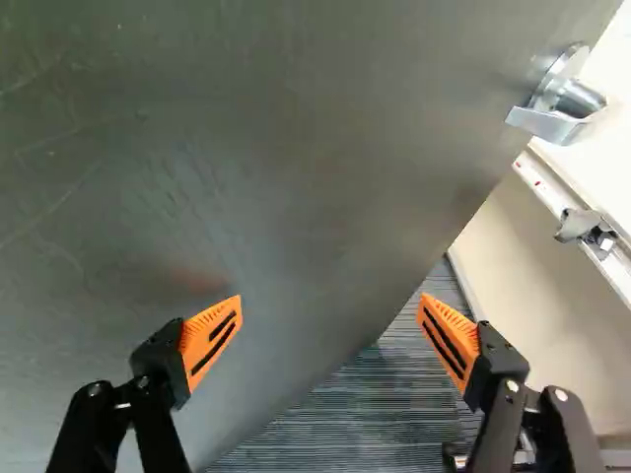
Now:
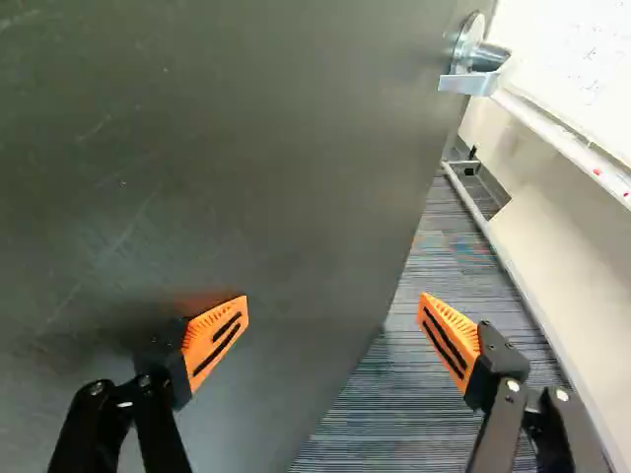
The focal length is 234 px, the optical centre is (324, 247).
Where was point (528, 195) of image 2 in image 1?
hidden
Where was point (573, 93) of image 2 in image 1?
hidden
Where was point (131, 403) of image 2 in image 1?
on the gripper
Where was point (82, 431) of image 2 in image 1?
on the gripper
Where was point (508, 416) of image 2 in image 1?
on the gripper
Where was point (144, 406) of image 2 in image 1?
on the gripper
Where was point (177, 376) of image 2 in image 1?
on the gripper
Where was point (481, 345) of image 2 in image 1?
on the gripper
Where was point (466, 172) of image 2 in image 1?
hidden
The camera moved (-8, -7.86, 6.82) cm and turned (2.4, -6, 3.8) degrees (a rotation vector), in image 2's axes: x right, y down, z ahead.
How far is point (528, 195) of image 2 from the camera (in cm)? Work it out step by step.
Same point in image 1: hidden, so can't triangulate
Depth ≈ 118.1 cm
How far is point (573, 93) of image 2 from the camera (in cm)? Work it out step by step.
Same point in image 1: hidden, so can't triangulate
Depth ≈ 76.6 cm
